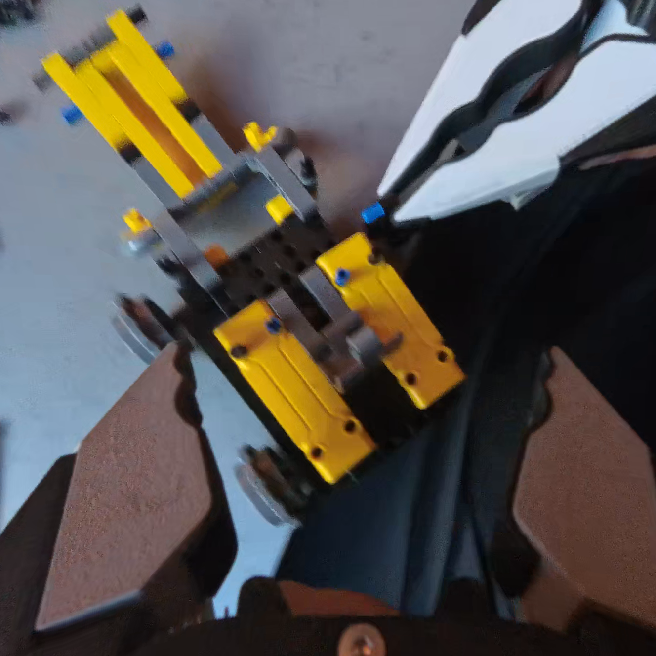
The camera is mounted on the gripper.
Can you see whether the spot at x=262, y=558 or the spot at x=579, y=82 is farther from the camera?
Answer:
spot at x=262, y=558
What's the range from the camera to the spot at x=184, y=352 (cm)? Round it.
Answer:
12
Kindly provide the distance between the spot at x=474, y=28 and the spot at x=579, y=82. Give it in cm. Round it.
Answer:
4
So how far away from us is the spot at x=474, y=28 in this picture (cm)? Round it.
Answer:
16
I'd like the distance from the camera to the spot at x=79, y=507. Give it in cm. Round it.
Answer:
7
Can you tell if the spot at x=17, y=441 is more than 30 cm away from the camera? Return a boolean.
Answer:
false
